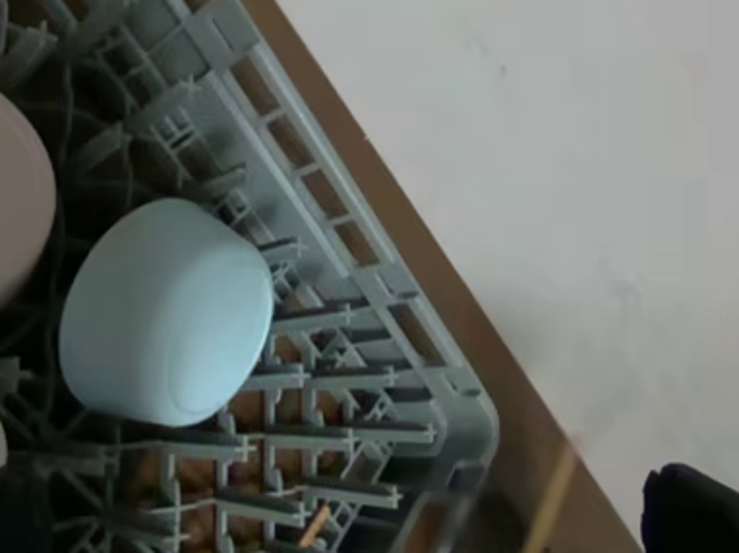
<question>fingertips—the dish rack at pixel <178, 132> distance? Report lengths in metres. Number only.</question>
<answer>0.36</answer>
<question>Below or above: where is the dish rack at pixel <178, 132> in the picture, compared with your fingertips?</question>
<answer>above</answer>
